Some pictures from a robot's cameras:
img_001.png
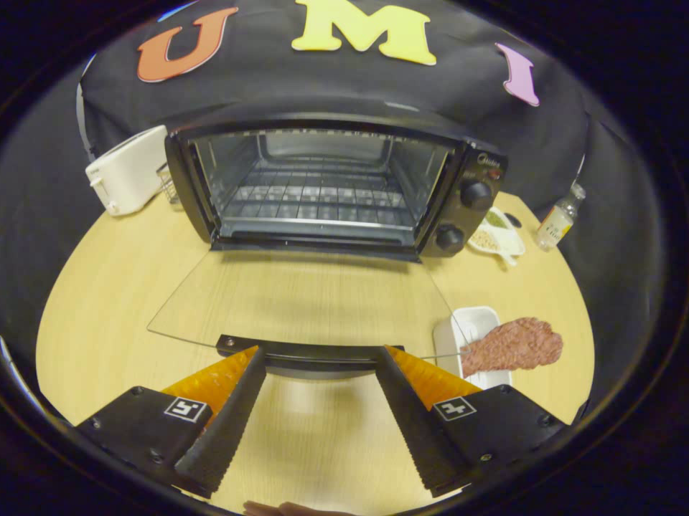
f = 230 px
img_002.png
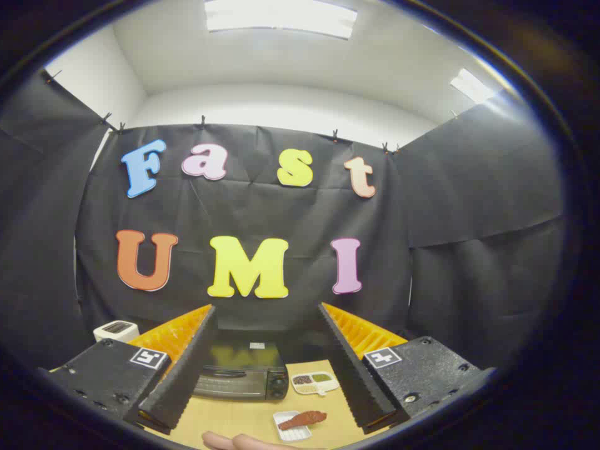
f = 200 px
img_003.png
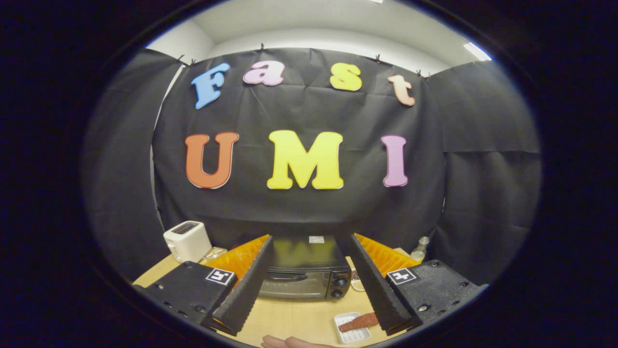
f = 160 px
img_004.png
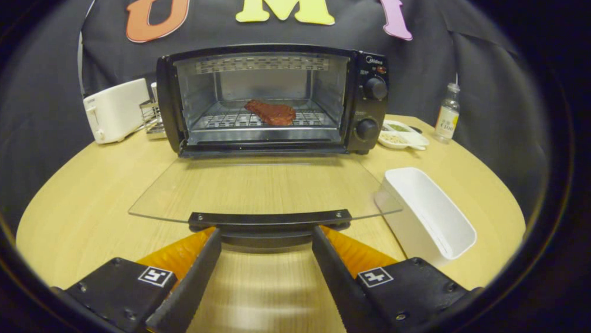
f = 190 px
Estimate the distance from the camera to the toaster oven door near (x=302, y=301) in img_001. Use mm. Maybe 255 millimetres.
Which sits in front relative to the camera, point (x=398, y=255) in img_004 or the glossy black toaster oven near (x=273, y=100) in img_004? Point (x=398, y=255) in img_004 is nearer.
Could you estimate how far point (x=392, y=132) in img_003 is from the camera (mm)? Its depth is about 725 millimetres.
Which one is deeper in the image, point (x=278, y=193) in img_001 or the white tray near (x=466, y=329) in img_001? That's point (x=278, y=193) in img_001.
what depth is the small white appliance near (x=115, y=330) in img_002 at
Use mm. Roughly 401 millimetres from the viewpoint.
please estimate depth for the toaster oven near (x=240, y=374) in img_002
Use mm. I'd estimate 360 millimetres.
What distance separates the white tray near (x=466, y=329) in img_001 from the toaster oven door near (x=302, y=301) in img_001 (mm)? Around 194 millimetres.
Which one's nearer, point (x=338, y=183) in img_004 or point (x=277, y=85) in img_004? Point (x=338, y=183) in img_004 is closest.
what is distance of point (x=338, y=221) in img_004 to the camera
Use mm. Around 145 millimetres.
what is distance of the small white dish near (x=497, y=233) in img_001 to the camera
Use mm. About 363 millimetres from the camera.
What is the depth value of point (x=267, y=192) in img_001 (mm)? 305 millimetres.
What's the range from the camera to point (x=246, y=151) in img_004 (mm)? I'd estimate 270 millimetres.
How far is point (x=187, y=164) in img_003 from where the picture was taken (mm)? 598 millimetres, roughly.
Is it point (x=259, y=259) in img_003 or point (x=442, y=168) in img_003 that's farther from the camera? Point (x=442, y=168) in img_003, it's more distant.
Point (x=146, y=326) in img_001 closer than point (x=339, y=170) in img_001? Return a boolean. true
